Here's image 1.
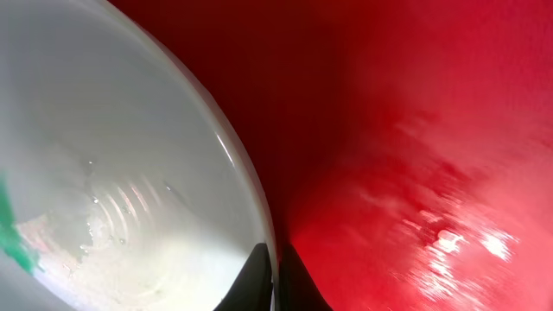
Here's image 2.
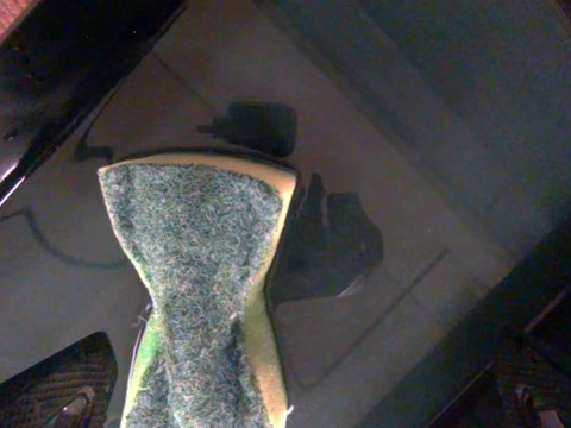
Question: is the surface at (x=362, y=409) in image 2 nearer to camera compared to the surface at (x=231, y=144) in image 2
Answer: No

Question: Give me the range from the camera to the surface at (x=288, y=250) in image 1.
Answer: Approx. 85 millimeters

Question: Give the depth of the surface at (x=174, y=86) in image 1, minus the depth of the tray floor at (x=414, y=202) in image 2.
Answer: -52 millimeters

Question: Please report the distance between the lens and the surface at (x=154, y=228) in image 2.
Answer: Approx. 112 millimeters

